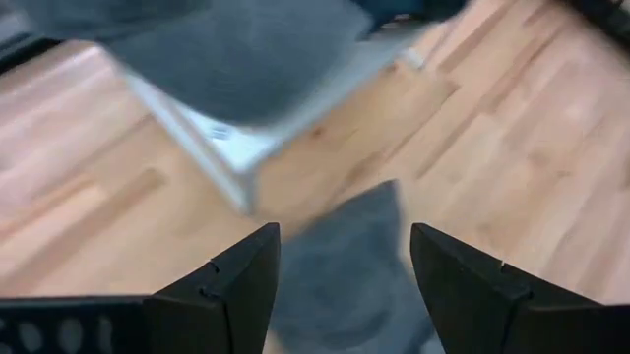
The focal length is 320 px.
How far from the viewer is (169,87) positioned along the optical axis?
19.0 centimetres

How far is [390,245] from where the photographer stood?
0.924 feet

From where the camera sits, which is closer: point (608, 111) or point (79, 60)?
point (79, 60)

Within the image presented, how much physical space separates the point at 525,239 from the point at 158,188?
0.44 metres

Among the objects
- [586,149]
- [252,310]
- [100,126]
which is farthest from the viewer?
[586,149]

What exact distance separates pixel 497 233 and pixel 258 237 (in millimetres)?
388

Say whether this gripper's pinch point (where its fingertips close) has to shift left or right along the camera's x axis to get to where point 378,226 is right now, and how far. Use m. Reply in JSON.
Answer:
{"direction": "right", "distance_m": 0.042}

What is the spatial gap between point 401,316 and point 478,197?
19.4cm

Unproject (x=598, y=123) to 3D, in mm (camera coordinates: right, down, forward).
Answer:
(424, -86, 475)

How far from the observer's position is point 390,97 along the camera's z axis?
0.42m

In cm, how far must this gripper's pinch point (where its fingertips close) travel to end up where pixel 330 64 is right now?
12.3

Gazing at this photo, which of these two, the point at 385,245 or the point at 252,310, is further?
the point at 385,245

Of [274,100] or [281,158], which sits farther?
[281,158]

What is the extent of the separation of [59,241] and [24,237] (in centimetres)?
3.1

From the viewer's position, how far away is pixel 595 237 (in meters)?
0.42

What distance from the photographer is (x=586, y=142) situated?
0.46 meters

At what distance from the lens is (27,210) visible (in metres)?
0.31

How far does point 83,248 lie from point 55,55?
224mm

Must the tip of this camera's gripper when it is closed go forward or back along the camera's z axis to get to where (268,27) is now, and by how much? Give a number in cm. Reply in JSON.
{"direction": "forward", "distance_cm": 7.1}

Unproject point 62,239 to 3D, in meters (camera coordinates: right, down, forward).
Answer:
(-0.249, 0.058, 0.307)

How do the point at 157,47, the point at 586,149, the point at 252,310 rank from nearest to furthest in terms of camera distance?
the point at 252,310, the point at 157,47, the point at 586,149

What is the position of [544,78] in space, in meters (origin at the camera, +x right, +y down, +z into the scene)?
(0.346, -0.156, 0.480)

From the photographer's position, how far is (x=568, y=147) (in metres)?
0.45

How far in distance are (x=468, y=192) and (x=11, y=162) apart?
507mm

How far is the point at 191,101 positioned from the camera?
0.638ft

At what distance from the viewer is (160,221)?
0.33 meters

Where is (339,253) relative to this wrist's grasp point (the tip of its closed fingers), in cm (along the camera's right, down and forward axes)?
(0.8, 4.1, 15.4)
